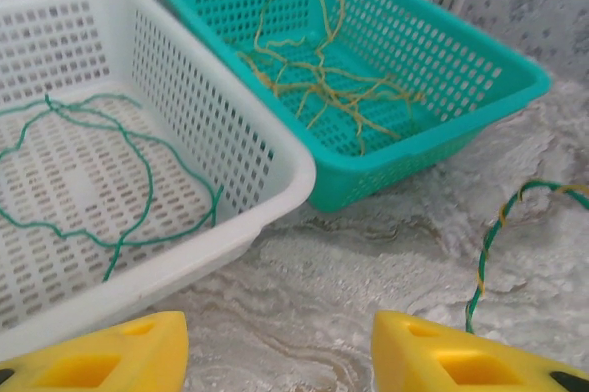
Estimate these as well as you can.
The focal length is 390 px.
Q1. On a centred gripper, which side is a bumper pad against the white basket located at (27, 290) least needed, right or left?
A1. right

Q2. Panning which way, right or left, would bring the white basket located at (27, 290) through the centre of the view before it exits?
A2. left

